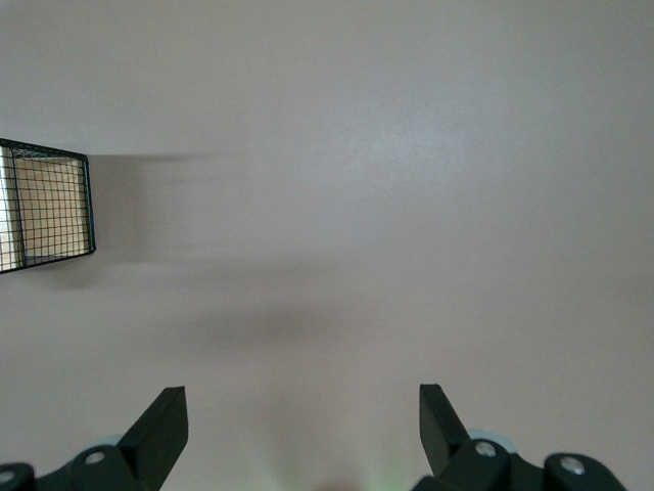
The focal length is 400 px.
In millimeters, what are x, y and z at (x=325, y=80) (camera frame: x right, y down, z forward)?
(-6, -253, 598)

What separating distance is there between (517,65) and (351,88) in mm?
250

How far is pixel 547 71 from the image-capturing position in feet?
1.918

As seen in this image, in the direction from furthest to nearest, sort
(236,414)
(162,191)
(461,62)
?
(236,414) → (162,191) → (461,62)

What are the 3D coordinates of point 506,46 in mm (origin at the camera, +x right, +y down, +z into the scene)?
(263, -298, 582)

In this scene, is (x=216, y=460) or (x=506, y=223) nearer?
(x=506, y=223)

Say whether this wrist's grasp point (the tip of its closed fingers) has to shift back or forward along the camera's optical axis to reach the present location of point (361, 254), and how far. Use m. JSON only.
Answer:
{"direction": "forward", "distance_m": 0.467}

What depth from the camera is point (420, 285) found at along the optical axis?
0.635m

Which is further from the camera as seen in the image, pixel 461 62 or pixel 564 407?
pixel 564 407

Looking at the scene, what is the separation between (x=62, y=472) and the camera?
10.2 cm

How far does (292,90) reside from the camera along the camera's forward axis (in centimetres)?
60.2

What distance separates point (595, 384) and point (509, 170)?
0.382 metres

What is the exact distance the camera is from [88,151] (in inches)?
24.53

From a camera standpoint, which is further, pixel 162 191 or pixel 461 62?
pixel 162 191

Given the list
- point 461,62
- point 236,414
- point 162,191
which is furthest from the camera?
point 236,414

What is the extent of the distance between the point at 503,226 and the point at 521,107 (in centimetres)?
18.1

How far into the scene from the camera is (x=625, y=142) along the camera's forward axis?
59.4 cm

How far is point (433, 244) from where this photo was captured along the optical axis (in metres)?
0.625

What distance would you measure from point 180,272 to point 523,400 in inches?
23.90

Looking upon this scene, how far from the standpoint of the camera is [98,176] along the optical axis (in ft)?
2.061

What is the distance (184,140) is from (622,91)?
668 millimetres

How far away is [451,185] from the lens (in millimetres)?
612

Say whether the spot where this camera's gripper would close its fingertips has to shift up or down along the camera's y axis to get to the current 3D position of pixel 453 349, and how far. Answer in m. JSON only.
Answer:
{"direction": "down", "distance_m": 0.108}

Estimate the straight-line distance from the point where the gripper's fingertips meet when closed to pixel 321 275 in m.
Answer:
0.474

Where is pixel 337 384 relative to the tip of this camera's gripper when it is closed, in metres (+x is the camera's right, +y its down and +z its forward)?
(0.024, 0.170, 0.498)

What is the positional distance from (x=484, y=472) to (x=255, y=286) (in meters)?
0.571

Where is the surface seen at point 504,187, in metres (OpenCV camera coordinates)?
(0.270, -0.092, 0.609)
